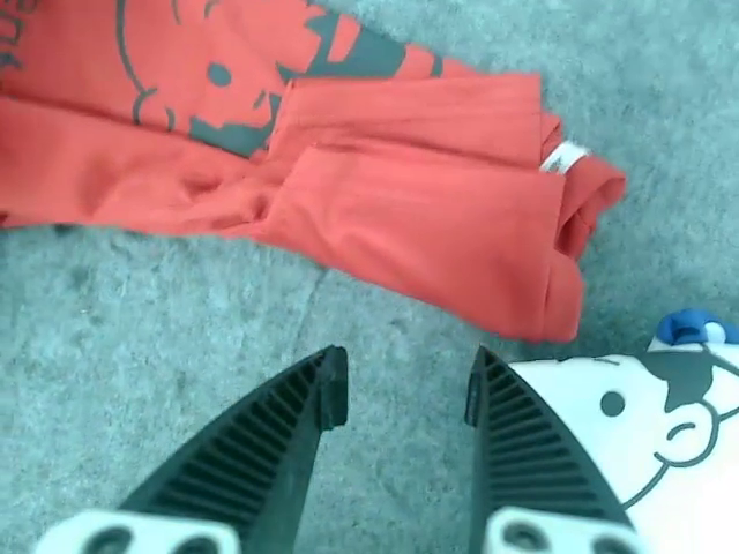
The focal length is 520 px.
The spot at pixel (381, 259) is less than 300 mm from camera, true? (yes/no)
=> Yes.
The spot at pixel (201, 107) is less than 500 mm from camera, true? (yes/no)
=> Yes.
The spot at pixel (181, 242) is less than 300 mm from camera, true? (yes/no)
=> Yes.
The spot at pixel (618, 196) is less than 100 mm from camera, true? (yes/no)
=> No.
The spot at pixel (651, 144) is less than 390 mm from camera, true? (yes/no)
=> Yes.
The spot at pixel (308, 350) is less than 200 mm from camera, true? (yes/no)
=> No.
